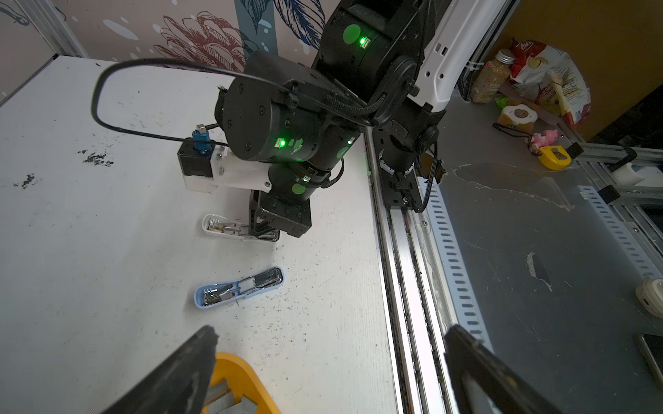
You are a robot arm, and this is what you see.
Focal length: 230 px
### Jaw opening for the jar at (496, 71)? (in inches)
2.4

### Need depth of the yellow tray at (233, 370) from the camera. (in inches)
9.5

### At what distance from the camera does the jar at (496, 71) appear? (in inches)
22.6

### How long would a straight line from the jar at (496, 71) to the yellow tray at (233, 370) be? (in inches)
30.1

